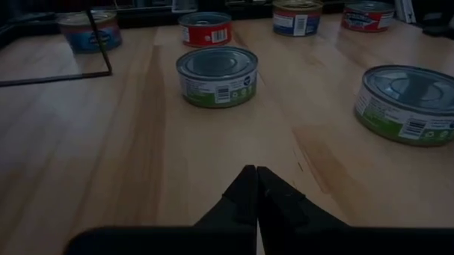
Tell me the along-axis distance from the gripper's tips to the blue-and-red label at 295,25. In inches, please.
Approximately 13in.
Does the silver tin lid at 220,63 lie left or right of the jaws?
Going by the photo, left.
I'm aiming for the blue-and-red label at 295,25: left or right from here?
Looks like right.
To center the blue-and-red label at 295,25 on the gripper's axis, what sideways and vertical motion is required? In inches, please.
Move the gripper 3in right and 4in up.
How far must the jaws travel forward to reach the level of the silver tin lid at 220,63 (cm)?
That'd be 16cm.
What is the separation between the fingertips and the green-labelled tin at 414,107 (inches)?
About 6in from the green-labelled tin at 414,107.
